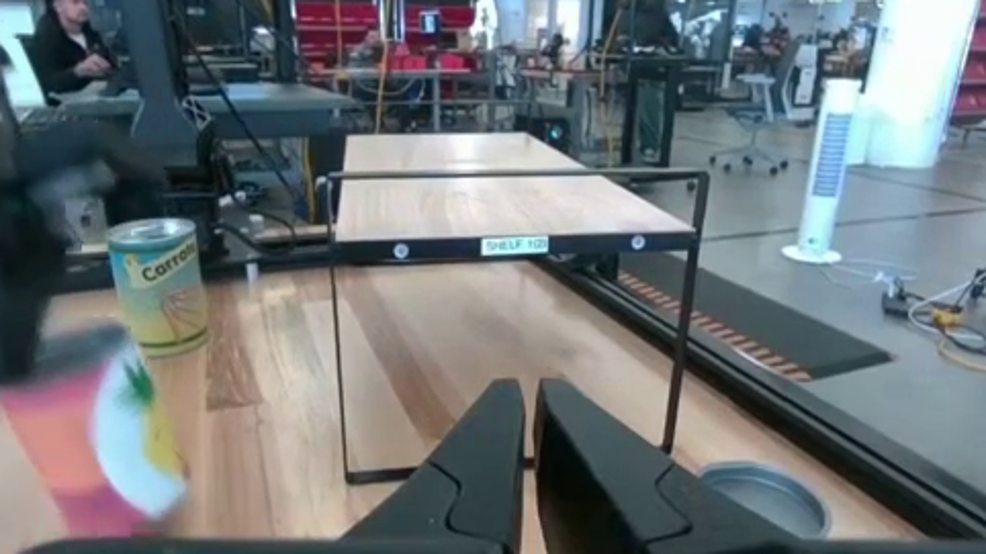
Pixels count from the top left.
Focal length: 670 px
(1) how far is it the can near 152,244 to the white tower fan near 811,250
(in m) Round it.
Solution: 3.3
